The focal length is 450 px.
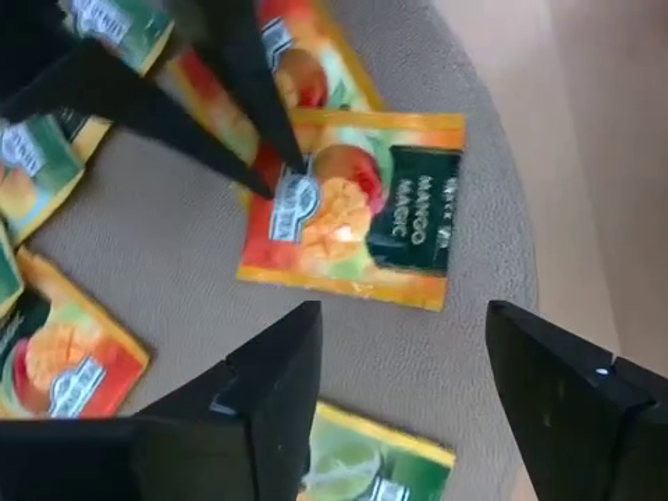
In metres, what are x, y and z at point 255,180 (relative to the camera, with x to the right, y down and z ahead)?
(-0.026, -0.023, 0.153)

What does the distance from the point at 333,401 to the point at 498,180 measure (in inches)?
3.77

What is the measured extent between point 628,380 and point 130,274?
174mm

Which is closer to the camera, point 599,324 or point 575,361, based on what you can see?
point 575,361

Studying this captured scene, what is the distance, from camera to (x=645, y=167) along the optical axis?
0.136 meters

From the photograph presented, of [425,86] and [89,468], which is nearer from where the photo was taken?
[89,468]

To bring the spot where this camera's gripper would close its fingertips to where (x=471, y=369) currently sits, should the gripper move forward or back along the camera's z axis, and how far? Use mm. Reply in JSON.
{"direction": "forward", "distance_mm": 40}

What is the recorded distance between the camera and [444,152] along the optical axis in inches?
6.01

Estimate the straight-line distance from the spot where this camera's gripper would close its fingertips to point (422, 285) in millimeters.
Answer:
47

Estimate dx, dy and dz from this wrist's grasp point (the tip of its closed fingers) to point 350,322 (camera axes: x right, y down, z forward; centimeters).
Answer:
(-1.4, 0.7, 5.2)

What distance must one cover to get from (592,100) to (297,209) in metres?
0.107

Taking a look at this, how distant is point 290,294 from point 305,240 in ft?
0.067

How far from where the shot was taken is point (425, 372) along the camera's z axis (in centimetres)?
15.2

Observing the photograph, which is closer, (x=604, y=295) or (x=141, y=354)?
(x=604, y=295)

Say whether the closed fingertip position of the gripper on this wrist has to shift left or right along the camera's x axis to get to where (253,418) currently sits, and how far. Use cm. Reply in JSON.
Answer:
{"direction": "left", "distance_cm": 3.0}

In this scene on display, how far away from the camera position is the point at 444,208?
15.2 centimetres

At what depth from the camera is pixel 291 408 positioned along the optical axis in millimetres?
78

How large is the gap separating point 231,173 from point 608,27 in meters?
0.133

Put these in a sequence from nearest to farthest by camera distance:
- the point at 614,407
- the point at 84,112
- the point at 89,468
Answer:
the point at 89,468 < the point at 614,407 < the point at 84,112

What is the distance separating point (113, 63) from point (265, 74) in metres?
0.041

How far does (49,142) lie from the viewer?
0.193 meters

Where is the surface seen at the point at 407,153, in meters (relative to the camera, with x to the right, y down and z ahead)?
(0.026, -0.034, 0.156)

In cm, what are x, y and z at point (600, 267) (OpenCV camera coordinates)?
(8.6, 0.6, 13.9)

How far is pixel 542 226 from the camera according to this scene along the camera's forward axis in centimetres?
14.4

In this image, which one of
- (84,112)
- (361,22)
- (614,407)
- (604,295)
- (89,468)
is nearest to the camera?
(89,468)

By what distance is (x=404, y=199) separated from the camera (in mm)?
156

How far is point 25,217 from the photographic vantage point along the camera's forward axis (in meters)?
0.197
